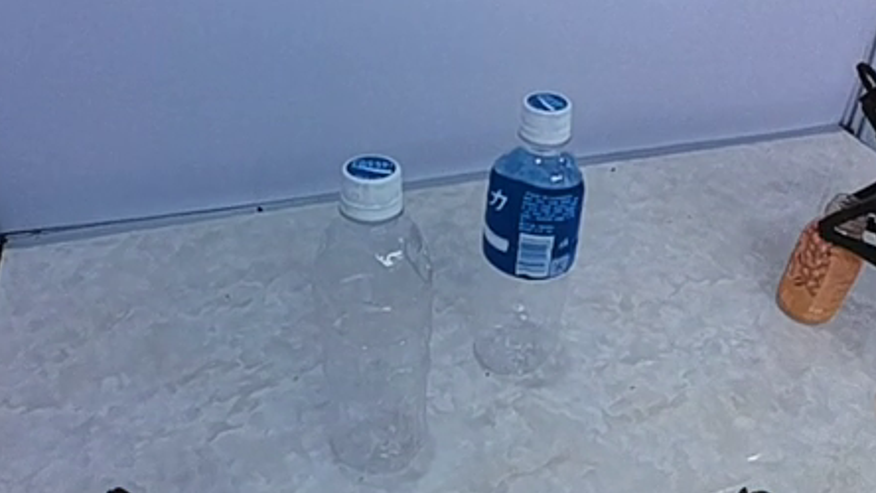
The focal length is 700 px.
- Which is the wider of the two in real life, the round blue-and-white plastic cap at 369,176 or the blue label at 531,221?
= blue label
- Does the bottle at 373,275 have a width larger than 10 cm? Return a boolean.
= False
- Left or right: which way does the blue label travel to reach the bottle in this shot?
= left
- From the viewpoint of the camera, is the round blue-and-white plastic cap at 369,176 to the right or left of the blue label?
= left
